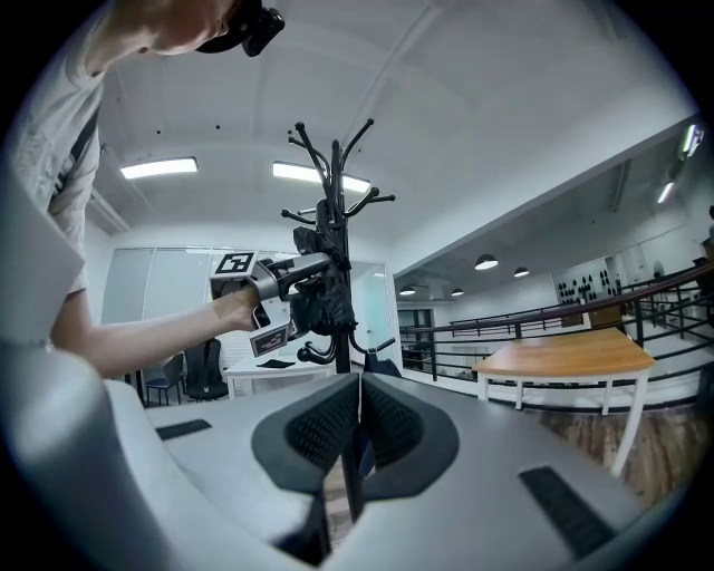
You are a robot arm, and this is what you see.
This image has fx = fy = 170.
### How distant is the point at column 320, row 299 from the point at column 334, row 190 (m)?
0.34 m.

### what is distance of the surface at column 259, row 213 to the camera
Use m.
2.89 m.

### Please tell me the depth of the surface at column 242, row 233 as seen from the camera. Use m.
2.71 m.

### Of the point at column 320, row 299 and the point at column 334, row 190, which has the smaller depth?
The point at column 320, row 299.

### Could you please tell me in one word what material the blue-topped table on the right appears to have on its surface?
Brown

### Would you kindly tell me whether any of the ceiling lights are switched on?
Yes, some of the ceiling lights are on.

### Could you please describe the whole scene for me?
A person wearing a light-coloured top reaches toward a black coat stand with a hand-held gripper, and something dark hangs from the stand. The stand is in a bright indoor space with white walls and ceiling lights. A table and dark railings are on the right, with chairs and a white desk further back on the left.

